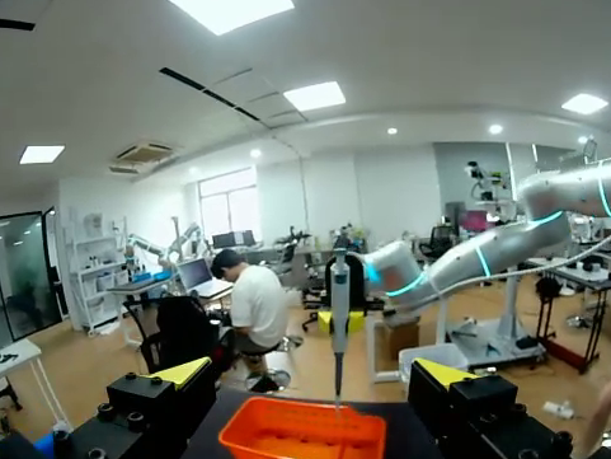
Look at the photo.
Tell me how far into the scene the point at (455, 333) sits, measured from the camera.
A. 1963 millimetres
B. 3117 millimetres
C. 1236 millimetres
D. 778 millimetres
A. 1963 millimetres
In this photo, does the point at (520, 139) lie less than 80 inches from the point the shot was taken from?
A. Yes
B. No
B. No
